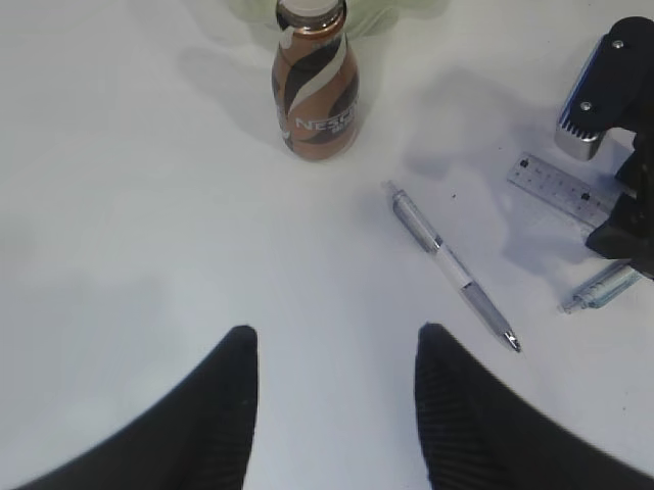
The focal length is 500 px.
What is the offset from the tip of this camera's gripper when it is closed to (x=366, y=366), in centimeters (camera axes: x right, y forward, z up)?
(2.4, 22.2, -6.3)

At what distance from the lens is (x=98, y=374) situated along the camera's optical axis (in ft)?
1.127

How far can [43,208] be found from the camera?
1.243 ft

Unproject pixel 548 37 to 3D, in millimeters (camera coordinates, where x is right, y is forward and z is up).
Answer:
(182, 421, 159)

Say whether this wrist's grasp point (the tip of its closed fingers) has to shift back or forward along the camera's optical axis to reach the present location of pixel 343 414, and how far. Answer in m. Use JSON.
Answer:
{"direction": "forward", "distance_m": 0.214}

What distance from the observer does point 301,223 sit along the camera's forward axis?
0.374m

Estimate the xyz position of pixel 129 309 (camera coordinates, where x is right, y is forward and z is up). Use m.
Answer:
(-0.140, 0.356, -0.057)

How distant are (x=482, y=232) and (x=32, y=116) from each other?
1.184ft

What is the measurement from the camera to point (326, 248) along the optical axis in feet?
1.207

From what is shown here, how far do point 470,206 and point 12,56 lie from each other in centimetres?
39.0

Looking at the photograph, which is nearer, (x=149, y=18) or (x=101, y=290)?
(x=101, y=290)

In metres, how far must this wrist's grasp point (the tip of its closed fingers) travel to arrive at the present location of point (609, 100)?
0.189

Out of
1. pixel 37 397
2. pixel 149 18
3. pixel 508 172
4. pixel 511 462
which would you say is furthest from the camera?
pixel 149 18

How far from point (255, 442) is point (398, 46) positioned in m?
0.322

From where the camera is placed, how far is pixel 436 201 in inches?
14.89

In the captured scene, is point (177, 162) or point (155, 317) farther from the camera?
point (177, 162)

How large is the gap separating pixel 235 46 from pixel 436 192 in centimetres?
20.6

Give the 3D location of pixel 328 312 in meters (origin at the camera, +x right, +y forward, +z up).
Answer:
(0.000, 0.354, -0.060)

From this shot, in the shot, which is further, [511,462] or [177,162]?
[177,162]

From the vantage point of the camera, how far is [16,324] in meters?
0.354

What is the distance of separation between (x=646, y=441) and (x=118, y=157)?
421 mm

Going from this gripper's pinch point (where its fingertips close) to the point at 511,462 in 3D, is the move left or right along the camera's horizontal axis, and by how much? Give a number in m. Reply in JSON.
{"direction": "right", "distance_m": 0.022}

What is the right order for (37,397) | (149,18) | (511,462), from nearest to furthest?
(511,462), (37,397), (149,18)

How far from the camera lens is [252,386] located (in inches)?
4.40

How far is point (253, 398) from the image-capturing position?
11.4cm

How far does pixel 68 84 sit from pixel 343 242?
25.8 cm

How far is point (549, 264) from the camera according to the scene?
363mm
